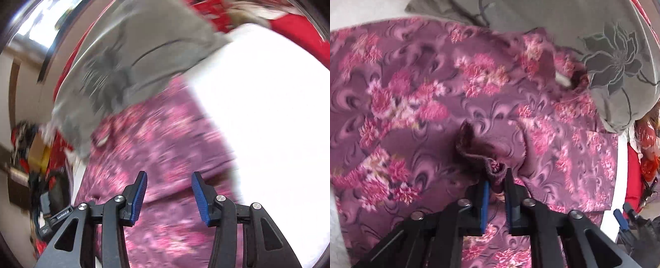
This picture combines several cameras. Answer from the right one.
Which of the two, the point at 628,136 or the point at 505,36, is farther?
the point at 628,136

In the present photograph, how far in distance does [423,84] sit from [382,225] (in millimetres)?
126

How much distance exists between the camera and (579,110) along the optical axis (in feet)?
0.754

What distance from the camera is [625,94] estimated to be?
0.240 metres

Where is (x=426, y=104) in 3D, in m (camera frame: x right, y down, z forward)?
(-0.058, -0.025, 0.120)

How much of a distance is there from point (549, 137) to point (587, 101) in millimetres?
126

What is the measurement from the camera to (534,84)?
18.0cm

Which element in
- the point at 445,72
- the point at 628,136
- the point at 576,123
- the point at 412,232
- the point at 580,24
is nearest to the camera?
the point at 412,232

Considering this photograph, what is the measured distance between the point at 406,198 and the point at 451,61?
5.13 inches

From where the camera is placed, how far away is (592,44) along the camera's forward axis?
17.7cm

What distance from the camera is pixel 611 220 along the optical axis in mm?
289

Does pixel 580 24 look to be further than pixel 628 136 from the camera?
No

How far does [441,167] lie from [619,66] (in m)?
0.326

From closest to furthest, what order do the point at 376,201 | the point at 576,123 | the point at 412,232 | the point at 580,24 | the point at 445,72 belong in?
the point at 412,232 < the point at 376,201 < the point at 445,72 < the point at 580,24 < the point at 576,123

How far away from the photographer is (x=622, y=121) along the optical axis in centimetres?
30.9

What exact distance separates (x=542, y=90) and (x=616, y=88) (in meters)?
0.197

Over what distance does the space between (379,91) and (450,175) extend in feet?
0.313

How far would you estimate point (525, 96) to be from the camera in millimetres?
173

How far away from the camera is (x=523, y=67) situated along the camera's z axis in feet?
0.538

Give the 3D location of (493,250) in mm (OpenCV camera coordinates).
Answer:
(-2, 111, 116)

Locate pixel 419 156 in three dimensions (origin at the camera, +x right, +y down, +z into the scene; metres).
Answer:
(-0.060, 0.018, 0.111)

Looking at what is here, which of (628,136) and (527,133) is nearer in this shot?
(527,133)

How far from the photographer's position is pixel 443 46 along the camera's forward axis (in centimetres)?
13.0
